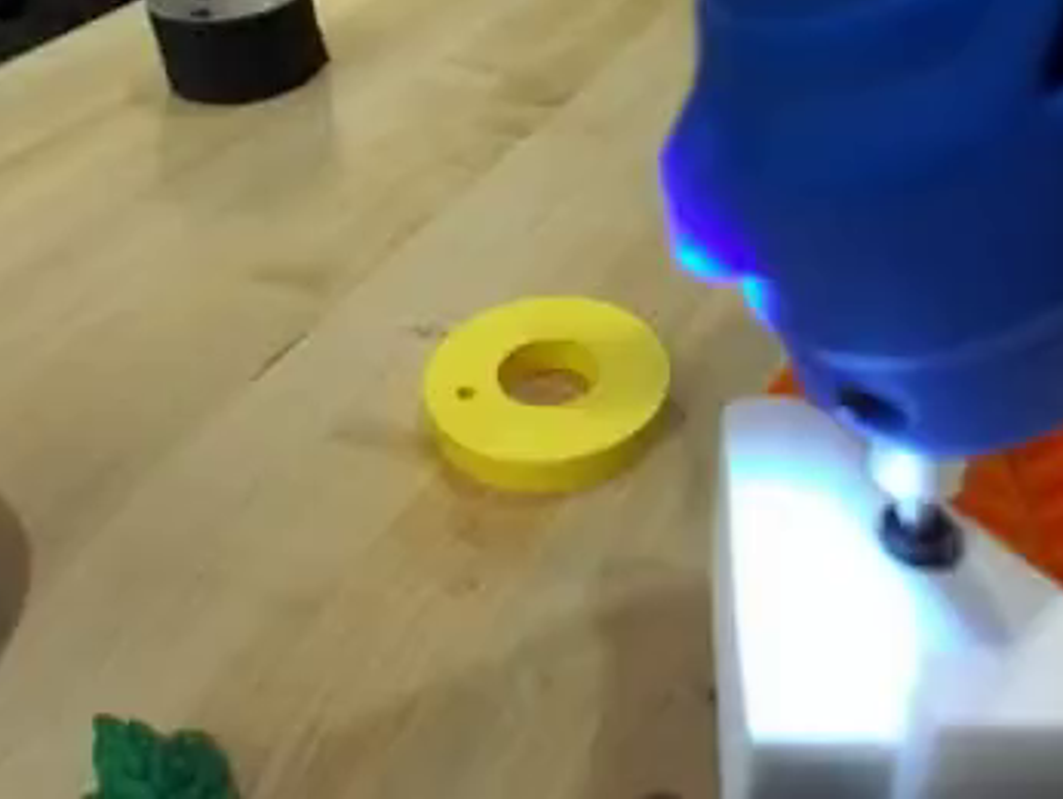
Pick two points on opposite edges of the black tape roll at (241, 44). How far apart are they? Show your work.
Actual size ≈ 8.0 cm
Edge pixels: (163, 53), (310, 9)
Apparent size = √((310 - 163)² + (53 - 9)²) = 153 px
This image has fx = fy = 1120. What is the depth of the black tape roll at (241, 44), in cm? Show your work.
Distance from the camera = focal length · actual size / apparent size = 1120 · 8.0 / 153 = 58.6 cm
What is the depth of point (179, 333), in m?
0.451
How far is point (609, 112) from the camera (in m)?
0.600
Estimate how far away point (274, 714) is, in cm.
31.4
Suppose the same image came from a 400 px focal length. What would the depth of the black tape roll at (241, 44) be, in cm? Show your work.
Distance from the camera = focal length · actual size / apparent size = 400 · 8.0 / 153 = 20.9 cm
